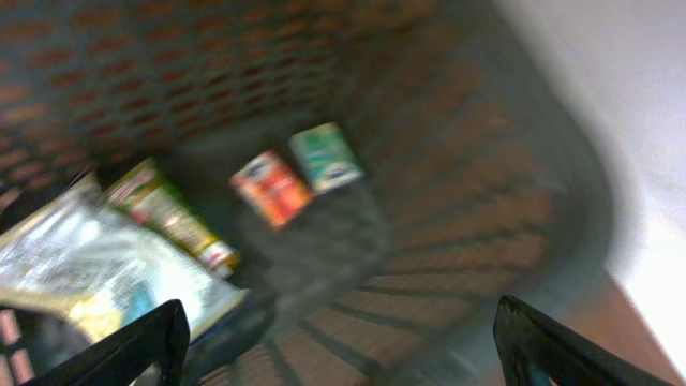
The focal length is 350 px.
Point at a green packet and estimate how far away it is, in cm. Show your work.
Pixel: (142, 194)
Endpoints: (125, 175), (215, 274)
Size in pixels = √((215 − 125)² + (274 − 175)²) = 134 px
Actual size ≈ 13.6 cm
Distance = focal length × actual size ÷ size in pixels = 350 × 13.6 ÷ 134 = 35.5 cm
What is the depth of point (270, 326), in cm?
36.1
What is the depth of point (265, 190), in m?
0.37
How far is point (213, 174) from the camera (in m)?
0.39
